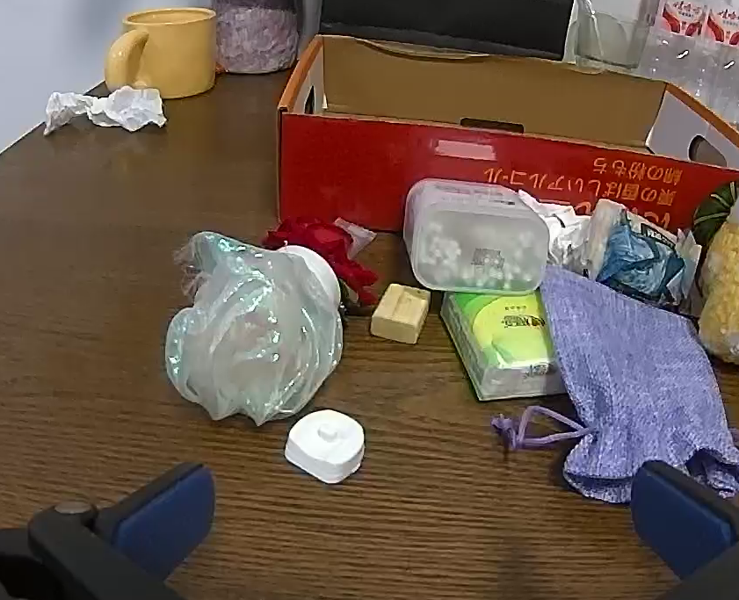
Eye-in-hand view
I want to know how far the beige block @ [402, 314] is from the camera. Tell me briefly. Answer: Roughly 0.310 metres.
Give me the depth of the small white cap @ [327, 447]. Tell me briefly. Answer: It's 0.240 metres away.
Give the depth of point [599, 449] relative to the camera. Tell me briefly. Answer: Close to 0.229 metres.
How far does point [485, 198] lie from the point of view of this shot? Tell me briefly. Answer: It's about 0.320 metres away.
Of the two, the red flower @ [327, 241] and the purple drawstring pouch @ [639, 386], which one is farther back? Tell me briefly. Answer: The red flower sits farther back.
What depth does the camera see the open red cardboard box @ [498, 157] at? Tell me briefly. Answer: Depth: 0.365 metres.
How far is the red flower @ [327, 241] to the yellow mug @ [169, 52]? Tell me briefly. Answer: My estimate is 0.380 metres.
